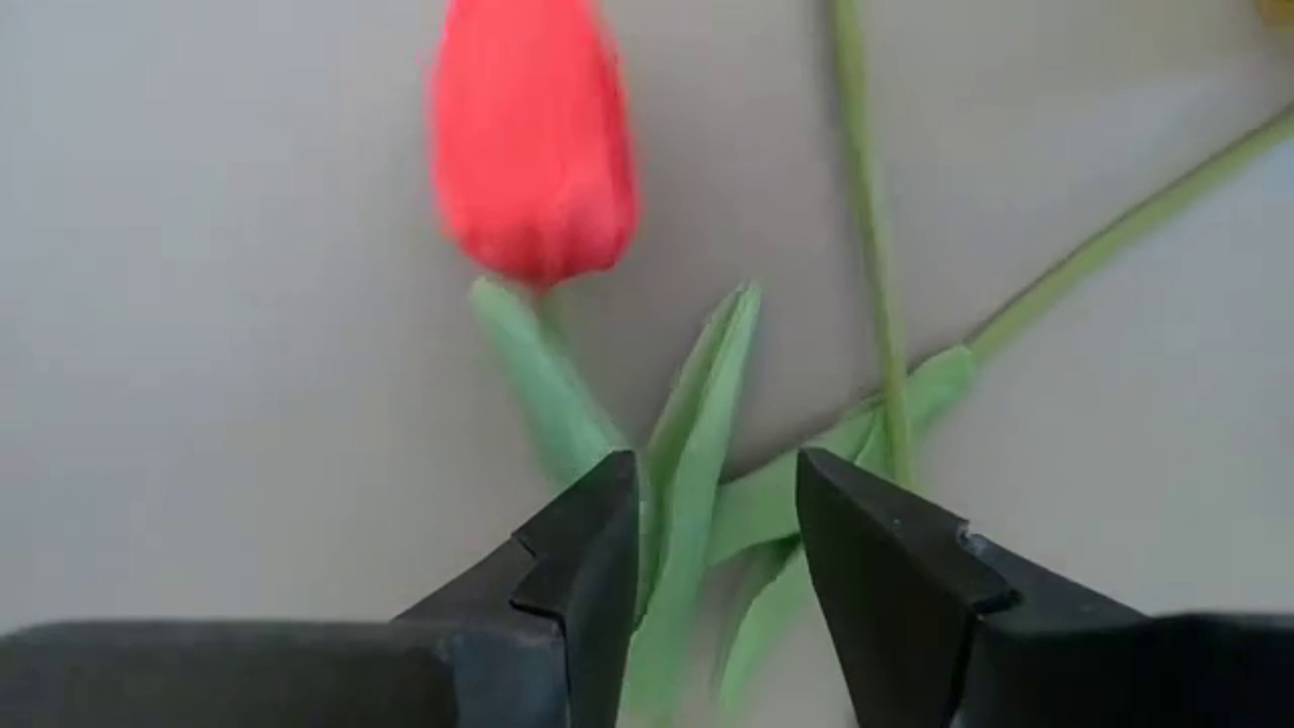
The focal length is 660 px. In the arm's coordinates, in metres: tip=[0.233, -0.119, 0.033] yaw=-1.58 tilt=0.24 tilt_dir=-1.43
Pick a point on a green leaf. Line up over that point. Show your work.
Green leaf: pixel (684, 456)
Going straight down, the gripper lands at: (672, 427)
Error right in the picture ~ 0.001 m
Error up in the picture ~ -0.005 m
Picture right, in the arm's axes = (cos(yaw), sin(yaw)) = (cos(-1.58), sin(-1.58)) = (-0.009, -1.000)
Picture up, in the arm's axes = (-sin(yaw), cos(yaw)) = (1.000, -0.009)
Move = error right * picture right + error up * picture up = 0.001 * (-0.009, -1.000) + (-0.005) * (1.000, -0.009) = (-0.005, -0.001) m
Target = tip + move = (0.233, -0.119) + (-0.005, -0.001) = (0.228, -0.120) m
Distance to move = sqrt((-0.005)**2 + (-0.001)**2) = 0.005 m
Lined up before moving (within 0.02 m)? 0.005 < 0.02, so yes
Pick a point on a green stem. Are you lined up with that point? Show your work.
Green stem: pixel (1153, 213)
Going straight down, the gripper lands at: (672, 427)
Error right in the picture ~ 0.123 m
Error up in the picture ~ 0.038 m
Picture right, in the arm's axes = (cos(yaw), sin(yaw)) = (cos(-1.58), sin(-1.58)) = (-0.009, -1.000)
Picture up, in the arm's axes = (-sin(yaw), cos(yaw)) = (1.000, -0.009)
Move = error right * picture right + error up * picture up = 0.123 * (-0.009, -1.000) + 0.038 * (1.000, -0.009) = (0.037, -0.123) m
Target = tip + move = (0.233, -0.119) + (0.037, -0.123) = (0.270, -0.242) m
Distance to move = sqrt(0.037**2 + (-0.123)**2) = 0.128 m
Lined up (within 0.02 m)? 0.128 >= 0.02, so no
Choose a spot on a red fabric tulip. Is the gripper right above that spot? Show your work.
Red fabric tulip: pixel (532, 168)
Going straight down, the gripper lands at: (672, 427)
Error right in the picture ~ -0.026 m
Error up in the picture ~ 0.051 m
Picture right, in the arm's axes = (cos(yaw), sin(yaw)) = (cos(-1.58), sin(-1.58)) = (-0.009, -1.000)
Picture up, in the arm's axes = (-sin(yaw), cos(yaw)) = (1.000, -0.009)
Move = error right * picture right + error up * picture up = -0.026 * (-0.009, -1.000) + 0.051 * (1.000, -0.009) = (0.051, 0.026) m
Target = tip + move = (0.233, -0.119) + (0.051, 0.026) = (0.284, -0.093) m
Distance to move = sqrt(0.051**2 + 0.026**2) = 0.057 m
Lined up (within 0.02 m)? 0.057 >= 0.02, so no
